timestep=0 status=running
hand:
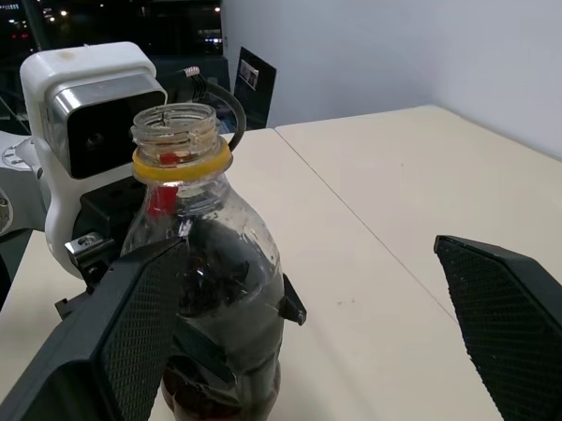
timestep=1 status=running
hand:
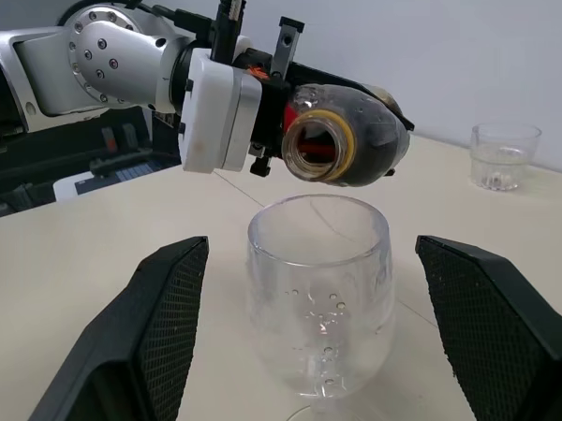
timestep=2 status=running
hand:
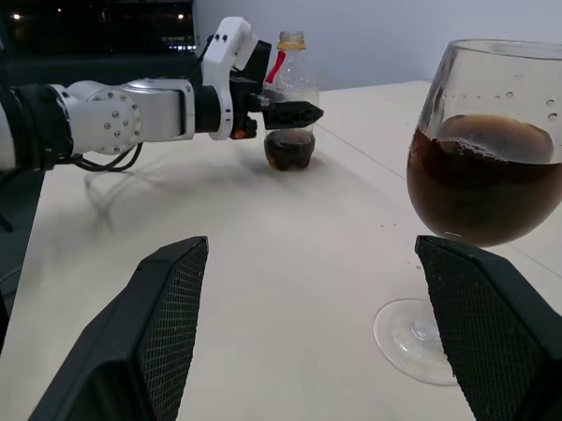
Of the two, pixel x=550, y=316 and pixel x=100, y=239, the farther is pixel x=100, y=239.
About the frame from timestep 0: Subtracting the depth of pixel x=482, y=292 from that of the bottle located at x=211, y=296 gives 1.4 in.
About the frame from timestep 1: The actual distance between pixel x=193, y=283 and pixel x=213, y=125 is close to 4.5 in.
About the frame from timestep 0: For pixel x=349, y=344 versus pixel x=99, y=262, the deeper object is pixel x=349, y=344.
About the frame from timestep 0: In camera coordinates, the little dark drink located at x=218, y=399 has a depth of 6.2 in.
